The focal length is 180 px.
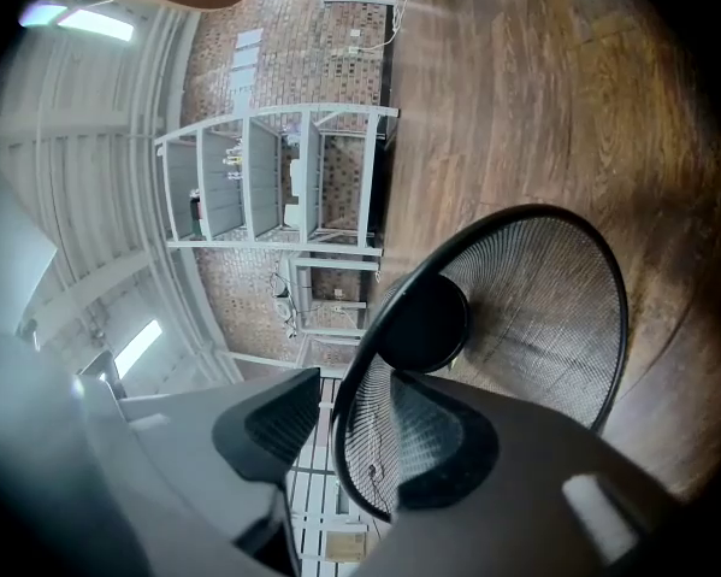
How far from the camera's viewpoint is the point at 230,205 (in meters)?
1.371

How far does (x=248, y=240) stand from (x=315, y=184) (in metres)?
0.715

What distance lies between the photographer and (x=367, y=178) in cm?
102.0

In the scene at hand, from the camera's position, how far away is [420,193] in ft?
1.890

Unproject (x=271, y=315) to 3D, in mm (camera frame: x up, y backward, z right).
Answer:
(-360, -2290, -1191)

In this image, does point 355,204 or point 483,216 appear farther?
point 355,204

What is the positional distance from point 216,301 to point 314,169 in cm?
223.3

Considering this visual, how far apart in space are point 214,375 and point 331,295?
8.803ft

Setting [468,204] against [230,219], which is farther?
[230,219]

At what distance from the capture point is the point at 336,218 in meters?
1.672

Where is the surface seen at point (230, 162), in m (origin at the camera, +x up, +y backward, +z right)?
(0.878, -0.950, -0.909)

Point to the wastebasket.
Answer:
(542, 305)

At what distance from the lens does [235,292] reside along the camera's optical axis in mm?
2114

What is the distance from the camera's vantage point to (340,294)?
210.3 cm

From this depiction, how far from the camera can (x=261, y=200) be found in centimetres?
125.7

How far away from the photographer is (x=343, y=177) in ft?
4.883

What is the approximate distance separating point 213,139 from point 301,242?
112.7 cm

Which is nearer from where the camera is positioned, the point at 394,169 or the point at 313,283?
the point at 394,169
